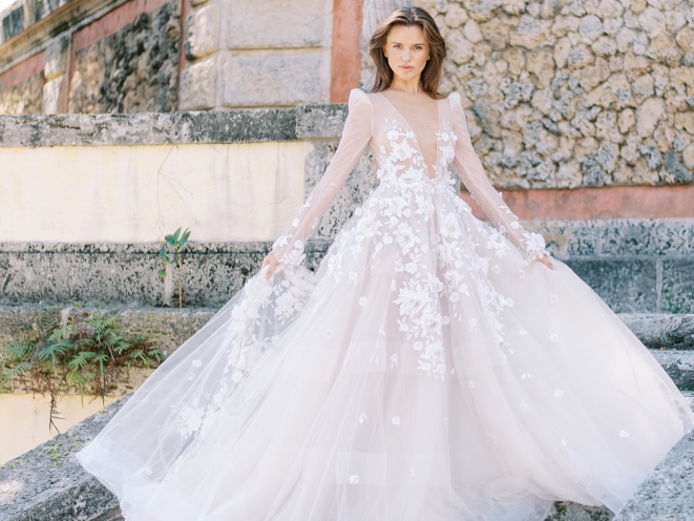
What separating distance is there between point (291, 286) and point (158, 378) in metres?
0.55

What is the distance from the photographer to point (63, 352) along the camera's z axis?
5978 mm

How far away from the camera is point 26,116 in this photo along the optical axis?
6.47 m

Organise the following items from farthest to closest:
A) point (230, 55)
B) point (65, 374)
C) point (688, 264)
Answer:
point (230, 55) → point (688, 264) → point (65, 374)

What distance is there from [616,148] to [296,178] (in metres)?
3.36

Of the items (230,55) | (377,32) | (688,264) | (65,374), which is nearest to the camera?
(377,32)

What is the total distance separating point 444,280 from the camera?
170 inches

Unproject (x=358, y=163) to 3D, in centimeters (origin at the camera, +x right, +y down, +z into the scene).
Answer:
(5, -45, 626)

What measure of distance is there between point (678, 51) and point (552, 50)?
2.75 ft

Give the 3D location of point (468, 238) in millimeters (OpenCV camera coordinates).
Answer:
(391, -69, 4378)

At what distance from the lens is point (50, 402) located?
241 inches

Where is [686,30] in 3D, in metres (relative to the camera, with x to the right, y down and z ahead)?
(2.19, -1.48, 8.69)

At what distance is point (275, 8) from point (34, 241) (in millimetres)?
3725

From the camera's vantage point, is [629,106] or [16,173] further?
[629,106]

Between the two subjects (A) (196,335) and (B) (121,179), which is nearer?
(A) (196,335)

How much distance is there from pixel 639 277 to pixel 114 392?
3650 mm

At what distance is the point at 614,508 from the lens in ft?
12.7

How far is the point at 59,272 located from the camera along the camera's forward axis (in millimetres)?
6450

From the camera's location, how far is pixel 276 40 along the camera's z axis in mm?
9640

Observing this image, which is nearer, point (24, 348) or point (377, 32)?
point (377, 32)

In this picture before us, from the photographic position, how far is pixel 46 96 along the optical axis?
12573 mm

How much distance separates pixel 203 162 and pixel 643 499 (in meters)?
3.28

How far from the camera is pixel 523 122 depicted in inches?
357
